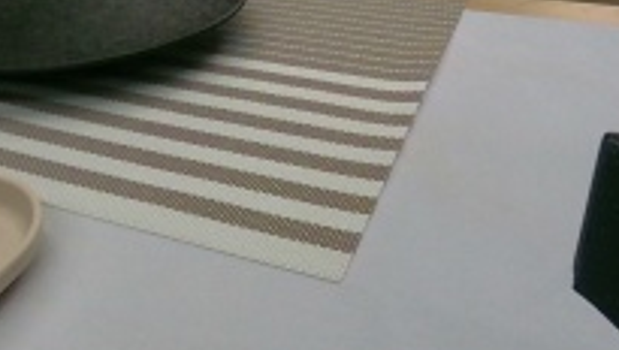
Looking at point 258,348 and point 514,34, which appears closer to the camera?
point 258,348

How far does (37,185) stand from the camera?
253 millimetres

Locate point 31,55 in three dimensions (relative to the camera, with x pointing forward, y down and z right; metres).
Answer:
(0.330, -0.063, -0.146)

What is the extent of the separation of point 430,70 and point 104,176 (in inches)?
6.96

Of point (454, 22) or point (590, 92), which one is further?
point (454, 22)

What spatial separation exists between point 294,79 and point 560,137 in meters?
0.126

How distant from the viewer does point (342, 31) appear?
1.282 ft

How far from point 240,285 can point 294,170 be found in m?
0.068

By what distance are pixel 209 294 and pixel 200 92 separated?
14.2cm

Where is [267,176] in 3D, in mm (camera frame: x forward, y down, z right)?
(263, 1, -17)

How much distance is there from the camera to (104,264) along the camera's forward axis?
21.8 cm

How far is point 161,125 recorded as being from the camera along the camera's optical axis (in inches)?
11.59

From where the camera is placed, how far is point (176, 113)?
0.304 meters

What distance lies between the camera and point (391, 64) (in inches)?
13.81

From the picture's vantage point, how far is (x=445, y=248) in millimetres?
230

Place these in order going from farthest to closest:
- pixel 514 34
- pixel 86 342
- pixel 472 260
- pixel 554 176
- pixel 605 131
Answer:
pixel 514 34
pixel 605 131
pixel 554 176
pixel 472 260
pixel 86 342

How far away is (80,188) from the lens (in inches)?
9.94

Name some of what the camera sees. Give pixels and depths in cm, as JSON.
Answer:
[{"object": "plate", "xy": [61, 4], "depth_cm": 39.5}]
